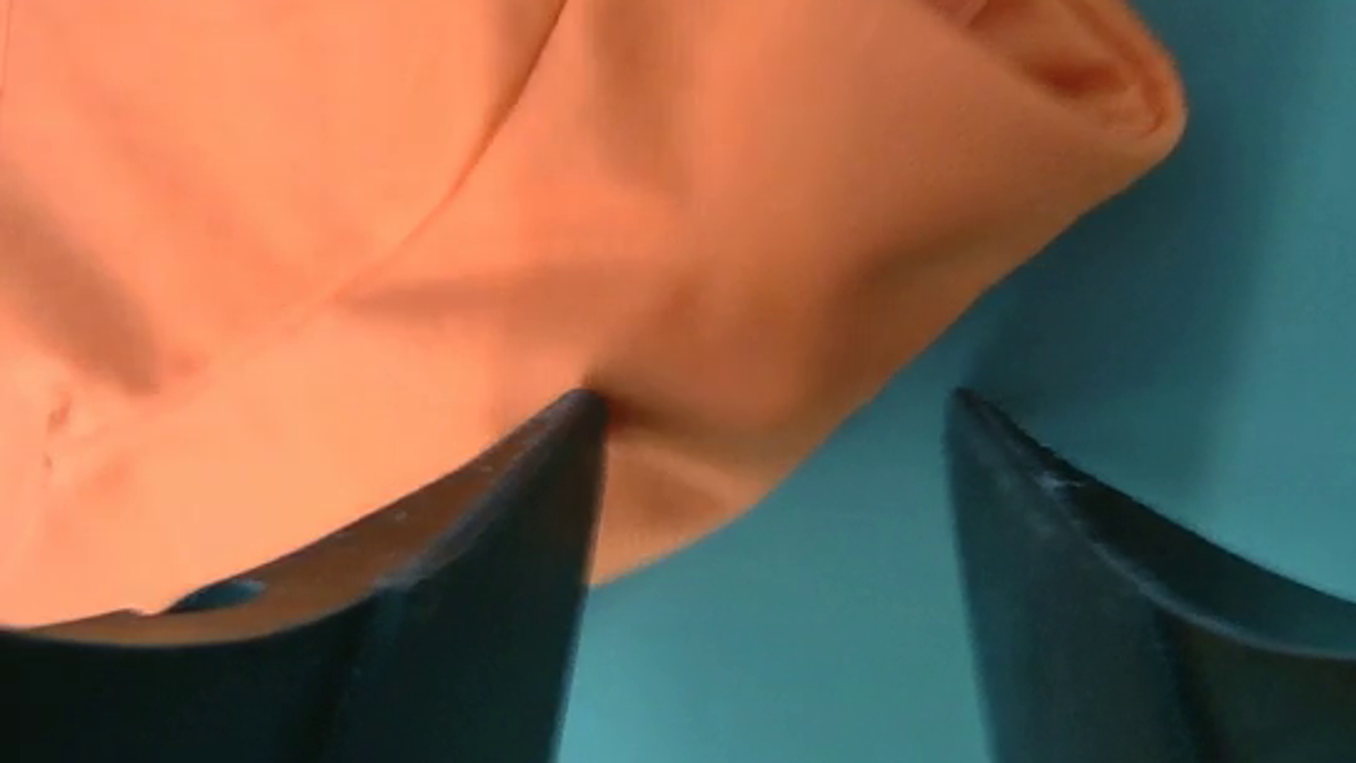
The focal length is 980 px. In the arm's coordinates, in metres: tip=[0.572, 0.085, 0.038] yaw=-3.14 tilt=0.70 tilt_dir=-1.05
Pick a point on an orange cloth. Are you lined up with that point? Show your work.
Orange cloth: at (467, 66)
Going straight down, the gripper lands at: (773, 405)
Offset right in the image ≈ -0.047 m
Offset up in the image ≈ 0.050 m
Image right, in the arm's axes = (cos(yaw), sin(yaw)) = (cos(-3.14), sin(-3.14)) = (-1.000, -0.002)
Image up, in the arm's axes = (-sin(yaw), cos(yaw)) = (0.002, -1.000)
Move = offset right · image right + offset up · image up = -0.047 · (-1.000, -0.002) + 0.050 · (0.002, -1.000) = (0.047, -0.050) m
New position = tip + move = (0.572, 0.085) + (0.047, -0.050) = (0.619, 0.035) m
Length of the move = √(0.047² + (-0.050)²) = 0.069 m
Lined up (within 0.02 m)? 0.069 ≥ 0.02, so no
